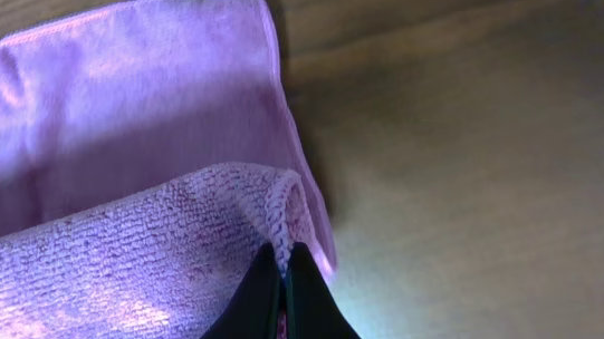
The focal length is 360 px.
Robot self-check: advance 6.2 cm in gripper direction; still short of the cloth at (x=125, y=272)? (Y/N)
N.
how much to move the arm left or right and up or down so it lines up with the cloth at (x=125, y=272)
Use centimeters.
Left by 5.7 cm, down by 2.8 cm.
